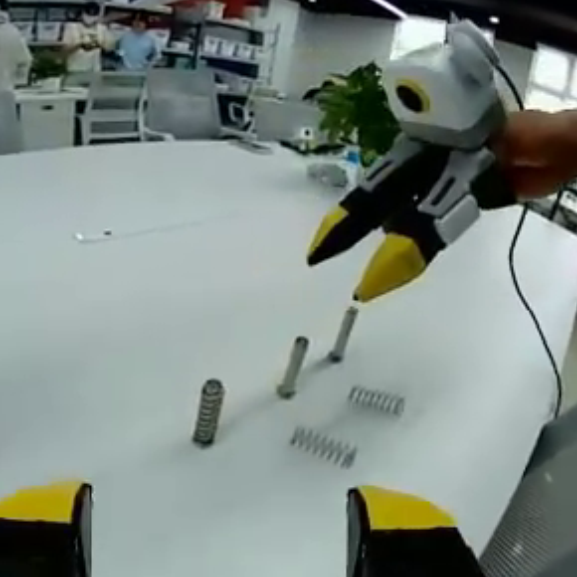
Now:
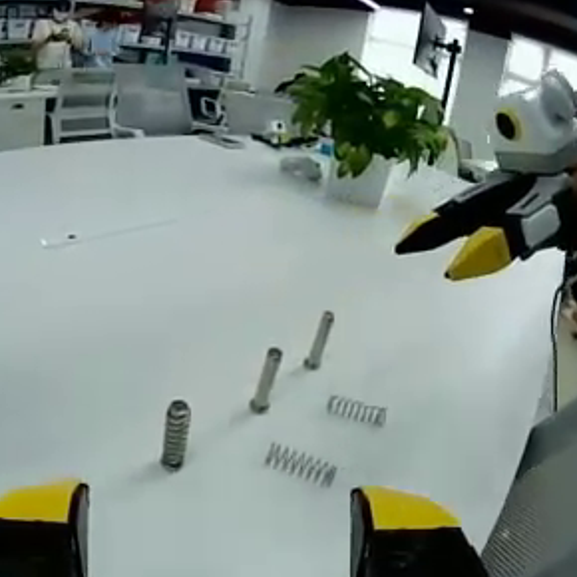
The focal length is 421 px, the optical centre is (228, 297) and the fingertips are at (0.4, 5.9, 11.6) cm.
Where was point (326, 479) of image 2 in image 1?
[347, 460]
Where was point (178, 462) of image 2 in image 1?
[209, 439]
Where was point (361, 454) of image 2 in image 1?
[379, 441]
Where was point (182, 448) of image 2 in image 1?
[214, 426]
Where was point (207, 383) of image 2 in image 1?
[236, 368]
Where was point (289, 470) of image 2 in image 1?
[312, 451]
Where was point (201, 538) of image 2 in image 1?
[228, 511]
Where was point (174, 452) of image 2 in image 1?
[206, 429]
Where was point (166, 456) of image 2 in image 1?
[197, 433]
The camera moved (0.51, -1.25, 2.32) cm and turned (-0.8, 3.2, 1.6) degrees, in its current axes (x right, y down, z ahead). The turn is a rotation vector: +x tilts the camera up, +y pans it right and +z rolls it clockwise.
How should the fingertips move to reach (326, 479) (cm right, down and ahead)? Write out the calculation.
Same point in image 1: (347, 460)
Lens distortion: too large to triangulate
Depth by eye ~ 28.1 cm
Right of the camera ~ 7.2 cm
Down from the camera ~ 13.3 cm
From the fingertips = (right, down, depth) - fingertips = (7.2, 13.3, 28.1) - (0.4, 5.9, 11.6) = (6.8, 7.4, 16.5) cm
Is that point where the fingertips would close? no
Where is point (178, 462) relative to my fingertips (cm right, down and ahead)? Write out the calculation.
Same point in image 1: (209, 439)
Lens distortion: too large to triangulate
Depth by eye ~ 27.0 cm
Right of the camera ~ -3.4 cm
Down from the camera ~ 11.2 cm
From the fingertips = (right, down, depth) - fingertips = (-3.4, 11.2, 27.0) - (0.4, 5.9, 11.6) = (-3.8, 5.3, 15.4) cm
Is that point where the fingertips would close? no
